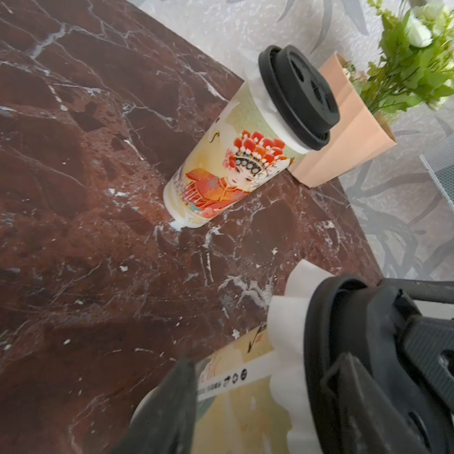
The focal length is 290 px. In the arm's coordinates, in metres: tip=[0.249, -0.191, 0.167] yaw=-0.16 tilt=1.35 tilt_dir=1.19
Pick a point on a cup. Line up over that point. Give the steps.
Cup: pixel (277, 120)
Where the gripper would land: (78, 441)
Error right in the image ≈ 0.010 m
Error up in the image ≈ 0.170 m
Image right, in the arm's axes = (cos(yaw), sin(yaw)) = (cos(-0.16), sin(-0.16)) = (0.987, -0.159)
Image up, in the arm's axes = (-sin(yaw), cos(yaw)) = (0.159, 0.987)
Move = error right × image right + error up × image up = 0.010 × (0.987, -0.159) + 0.170 × (0.159, 0.987) = (0.037, 0.166) m
Goal = tip + move = (0.249, -0.191) + (0.037, 0.166) = (0.286, -0.025) m
Length of the move = √(0.037² + 0.166²) = 0.170 m
Lined up before moving (within 0.02 m)? 0.170 ≥ 0.02, so no
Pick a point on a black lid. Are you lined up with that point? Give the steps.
Black lid: pixel (297, 86)
Where the gripper would land: (78, 441)
Error right in the image ≈ 0.005 m
Error up in the image ≈ 0.176 m
Image right, in the arm's axes = (cos(yaw), sin(yaw)) = (cos(-0.16), sin(-0.16)) = (0.987, -0.159)
Image up, in the arm's axes = (-sin(yaw), cos(yaw)) = (0.159, 0.987)
Move = error right × image right + error up × image up = 0.005 × (0.987, -0.159) + 0.176 × (0.159, 0.987) = (0.033, 0.173) m
Goal = tip + move = (0.249, -0.191) + (0.033, 0.173) = (0.282, -0.018) m
Length of the move = √(0.033² + 0.173²) = 0.176 m
Lined up (within 0.02 m)? 0.176 ≥ 0.02, so no
